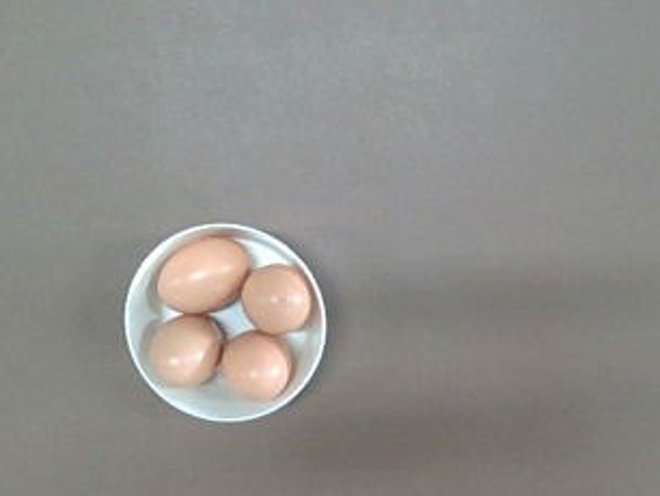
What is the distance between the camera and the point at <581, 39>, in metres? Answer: 0.509 metres
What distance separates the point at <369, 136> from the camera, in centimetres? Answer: 52.2 centimetres
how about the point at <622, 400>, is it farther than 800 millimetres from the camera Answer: no
